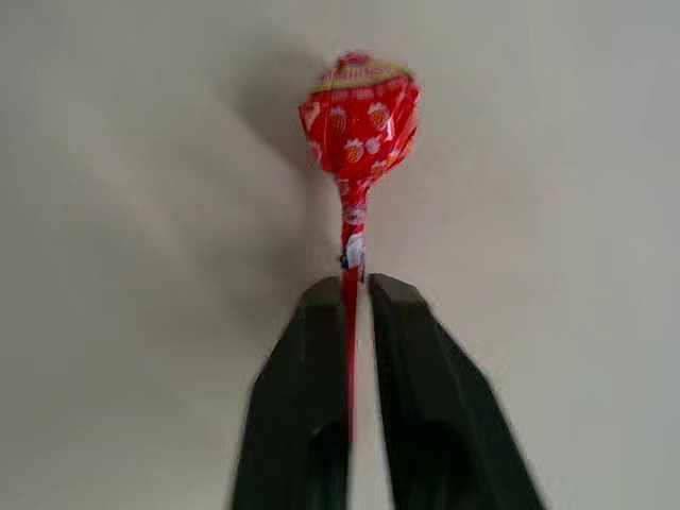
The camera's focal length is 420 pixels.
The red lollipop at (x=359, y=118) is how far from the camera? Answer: Around 9.0 centimetres.
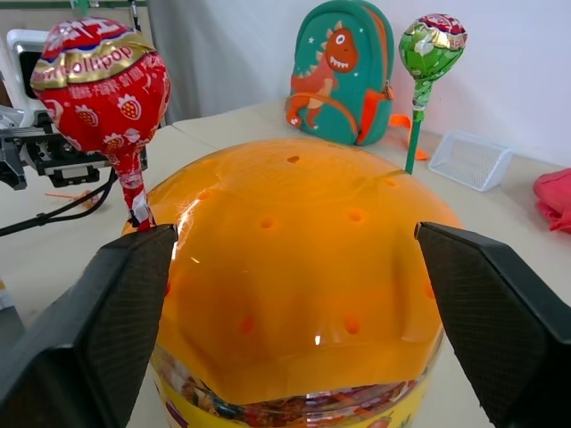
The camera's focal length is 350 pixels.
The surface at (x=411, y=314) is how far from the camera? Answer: Around 10.7 centimetres.
